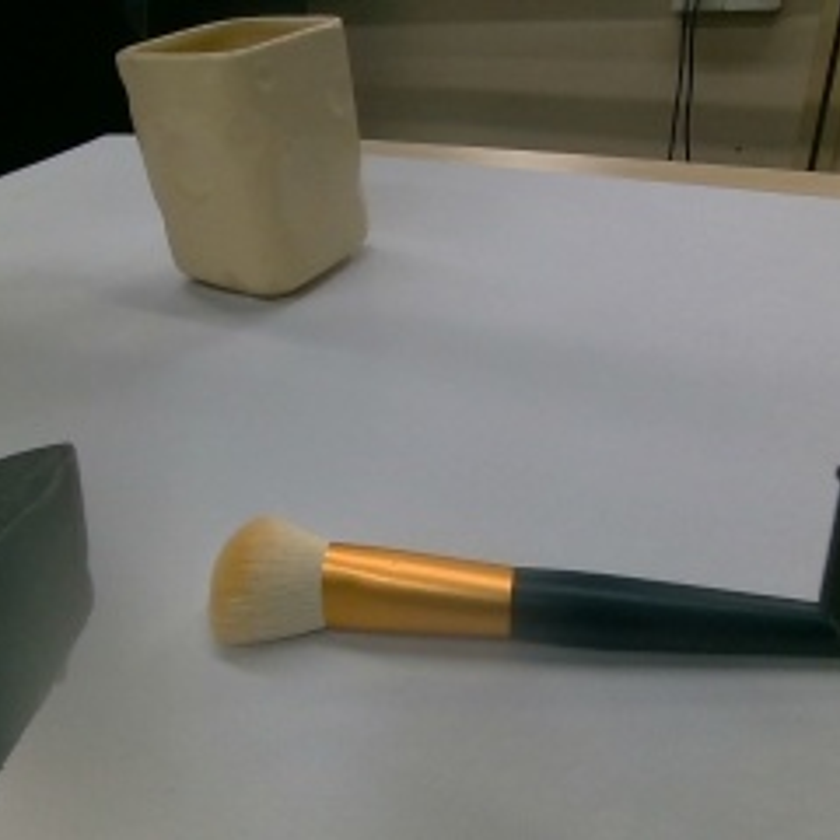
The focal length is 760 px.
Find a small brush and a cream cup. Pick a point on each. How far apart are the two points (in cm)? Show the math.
Small brush: at (411, 593), depth ≈ 18.3 cm
Cream cup: at (246, 148), depth ≈ 31.0 cm
Difference across the image ≈ 16.4 cm
Depth difference = 31.0 - 18.3 = 12.7 cm
Straight-line distance = √(difference across the image² + depth difference²) = √(16.4² + 12.7²) = 20.7 cm
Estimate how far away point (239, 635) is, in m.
0.187
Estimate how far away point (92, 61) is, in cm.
100.2
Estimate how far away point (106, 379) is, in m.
0.313
